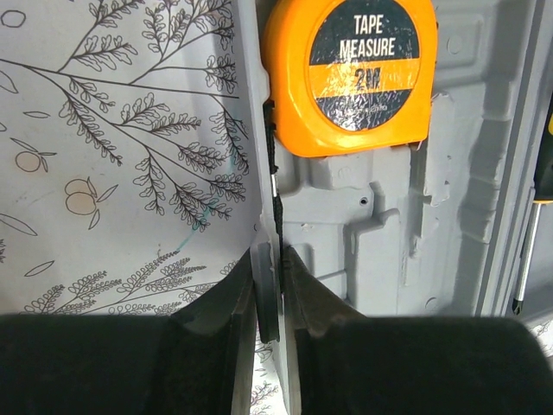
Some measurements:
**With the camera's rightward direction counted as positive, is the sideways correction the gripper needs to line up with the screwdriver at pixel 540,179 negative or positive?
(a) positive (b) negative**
a

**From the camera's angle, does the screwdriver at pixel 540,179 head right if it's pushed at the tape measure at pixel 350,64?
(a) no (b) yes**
a

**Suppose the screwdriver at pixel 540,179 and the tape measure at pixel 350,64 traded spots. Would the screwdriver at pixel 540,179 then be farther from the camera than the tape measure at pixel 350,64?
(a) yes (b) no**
b

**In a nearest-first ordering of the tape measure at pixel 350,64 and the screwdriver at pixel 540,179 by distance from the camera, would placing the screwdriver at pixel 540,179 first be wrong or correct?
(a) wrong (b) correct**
a

